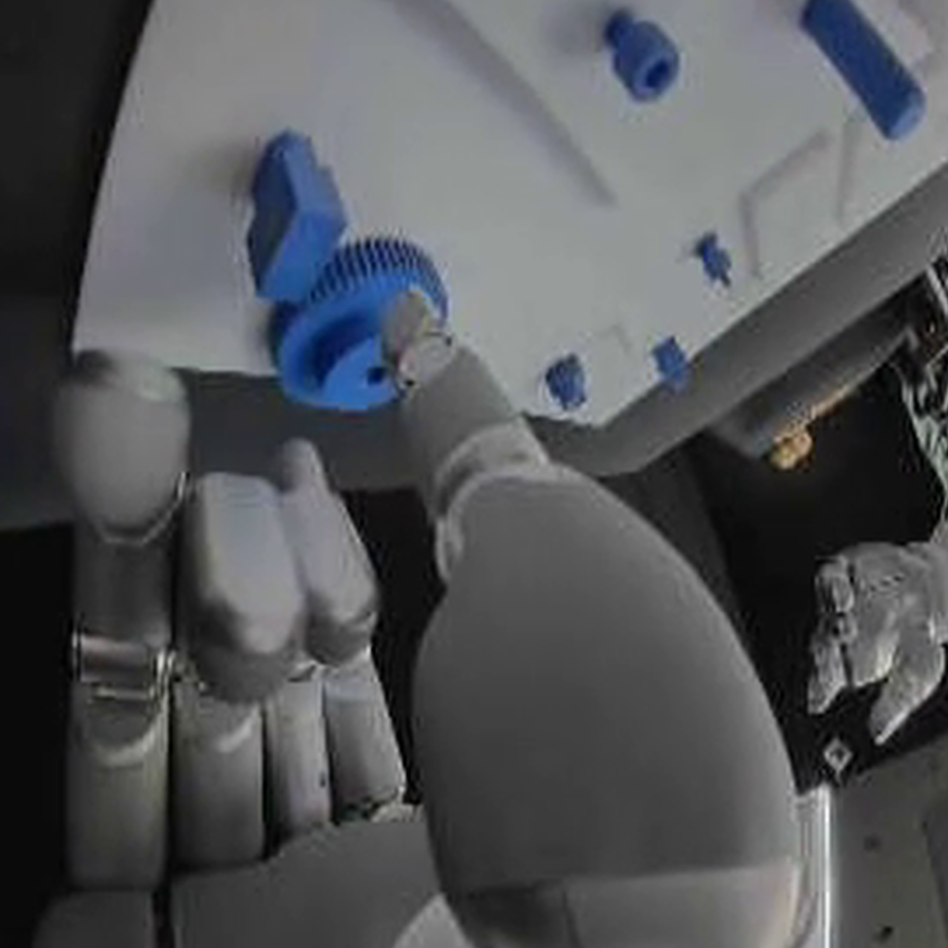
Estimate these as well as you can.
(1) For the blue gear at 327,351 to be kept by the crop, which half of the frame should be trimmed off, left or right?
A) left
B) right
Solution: B
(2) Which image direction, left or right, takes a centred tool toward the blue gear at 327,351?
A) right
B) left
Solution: B
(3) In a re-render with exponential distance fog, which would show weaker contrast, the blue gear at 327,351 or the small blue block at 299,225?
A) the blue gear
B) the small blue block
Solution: A
